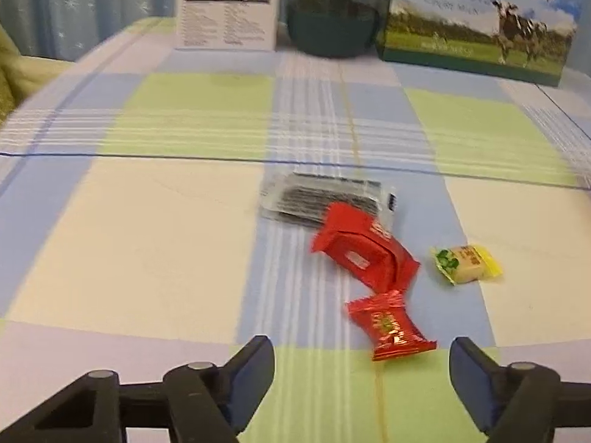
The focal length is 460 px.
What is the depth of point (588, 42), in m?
0.74
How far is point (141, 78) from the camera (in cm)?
44.7
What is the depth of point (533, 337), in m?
0.26
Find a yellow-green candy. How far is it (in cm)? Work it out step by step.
Pixel: (465, 264)
Edges: (464, 245), (470, 282)
Apparent size = sqrt((470 - 464)^2 + (282 - 245)^2) = 37 px
Physical size: about 2.5 cm
Distance = focal length * physical size / apparent size = 460 * 2.5 / 37 = 31.1 cm
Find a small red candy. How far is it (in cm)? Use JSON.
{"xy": [388, 326], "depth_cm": 23.2}
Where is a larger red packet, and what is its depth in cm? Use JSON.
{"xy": [365, 255], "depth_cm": 26.8}
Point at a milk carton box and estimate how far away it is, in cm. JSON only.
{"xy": [482, 1], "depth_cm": 52.8}
